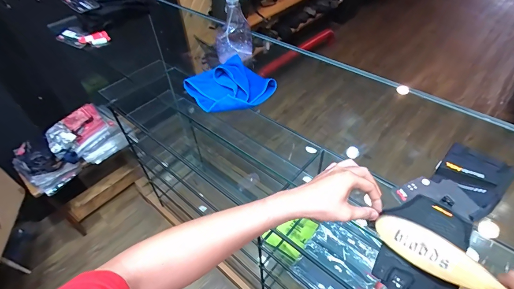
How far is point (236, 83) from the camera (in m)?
0.666
